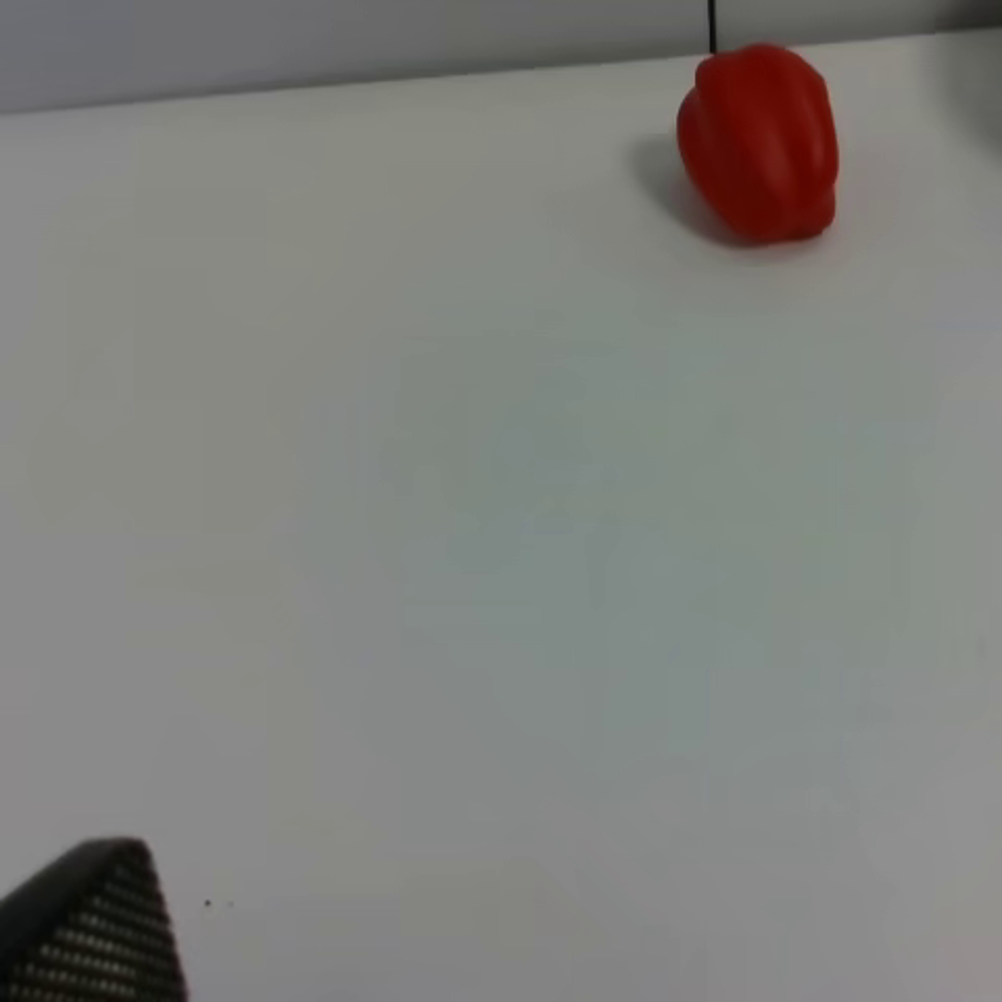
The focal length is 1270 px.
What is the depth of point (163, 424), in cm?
50.6
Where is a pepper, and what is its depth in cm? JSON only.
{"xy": [758, 145], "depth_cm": 53.2}
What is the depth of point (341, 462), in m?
0.487
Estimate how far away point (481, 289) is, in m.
0.553
